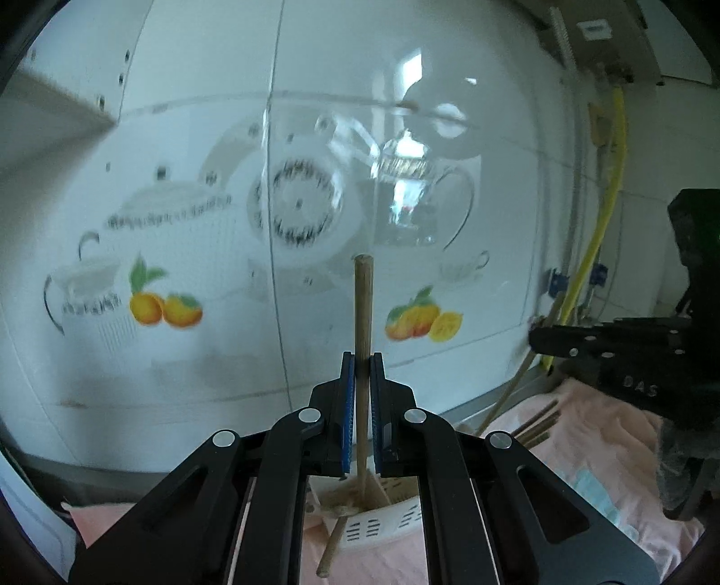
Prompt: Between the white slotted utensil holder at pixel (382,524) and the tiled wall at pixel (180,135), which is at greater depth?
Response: the white slotted utensil holder

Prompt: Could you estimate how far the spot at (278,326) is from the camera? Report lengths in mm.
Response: 222 millimeters

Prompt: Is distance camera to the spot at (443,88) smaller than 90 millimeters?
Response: no

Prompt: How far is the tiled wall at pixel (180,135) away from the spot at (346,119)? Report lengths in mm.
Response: 128 millimeters

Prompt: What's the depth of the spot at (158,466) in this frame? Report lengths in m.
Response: 0.21 meters

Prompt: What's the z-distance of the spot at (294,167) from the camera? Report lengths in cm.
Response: 19 centimeters

